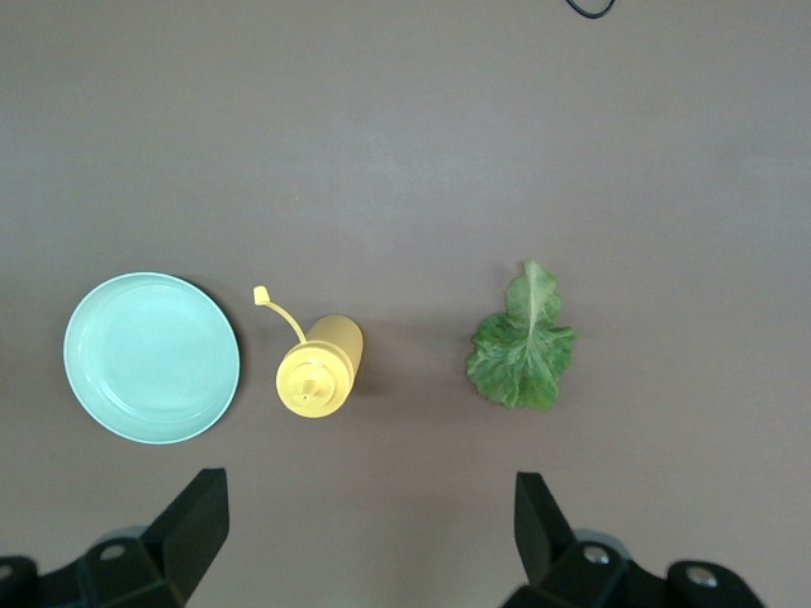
lateral correction for the green lettuce leaf ... Right
fingertip-to-yellow squeeze bottle lateral offset ... Left by 60 millimeters
the green lettuce leaf approach-axis distance ahead of gripper ... 385 millimeters
forward reach from fingertips to the yellow squeeze bottle ... 231 millimeters
